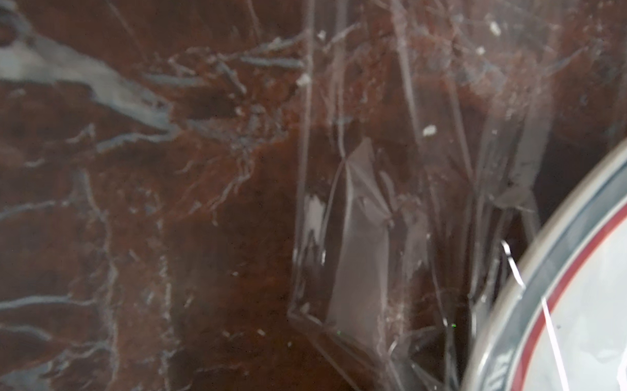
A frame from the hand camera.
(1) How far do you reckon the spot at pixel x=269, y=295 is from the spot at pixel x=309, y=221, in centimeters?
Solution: around 2.0 cm
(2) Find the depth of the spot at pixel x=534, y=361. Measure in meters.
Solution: around 0.084 m
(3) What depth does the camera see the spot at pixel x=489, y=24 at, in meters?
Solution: around 0.075 m
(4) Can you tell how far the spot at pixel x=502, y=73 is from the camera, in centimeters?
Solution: around 7.8 cm
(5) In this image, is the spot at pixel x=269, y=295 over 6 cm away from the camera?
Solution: yes
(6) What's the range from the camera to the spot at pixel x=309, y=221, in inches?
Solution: around 3.3 in
